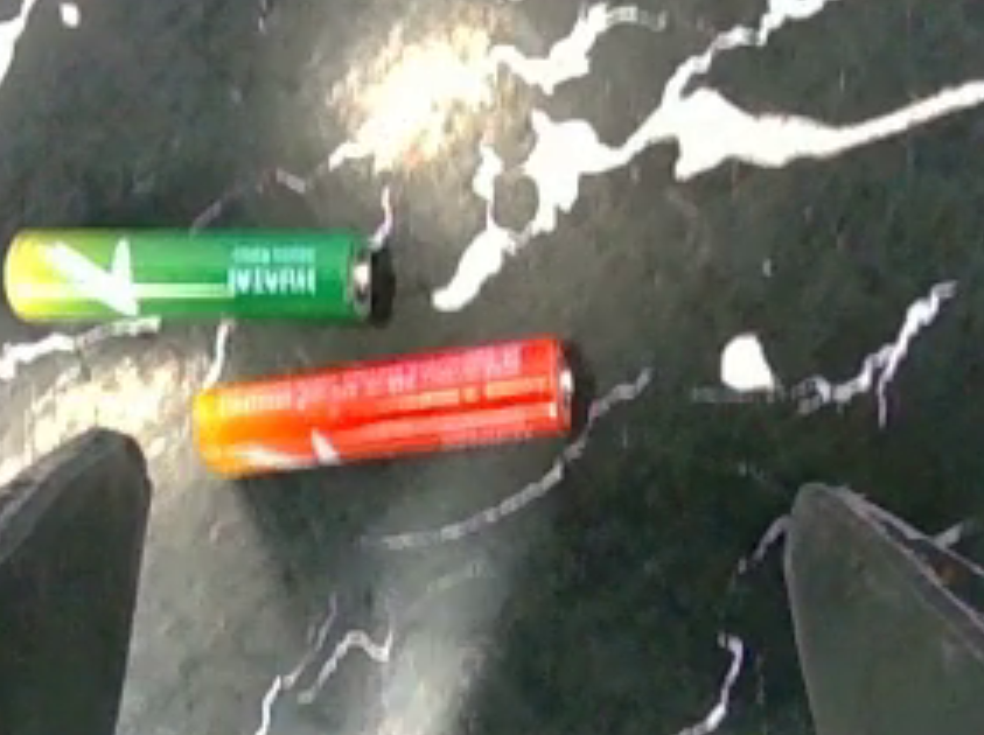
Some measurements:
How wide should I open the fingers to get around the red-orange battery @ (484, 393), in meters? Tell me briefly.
0.010 meters or so.

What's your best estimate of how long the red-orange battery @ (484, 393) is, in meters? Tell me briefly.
My estimate is 0.043 meters.

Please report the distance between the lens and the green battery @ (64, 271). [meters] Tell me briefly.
Depth: 0.160 meters.

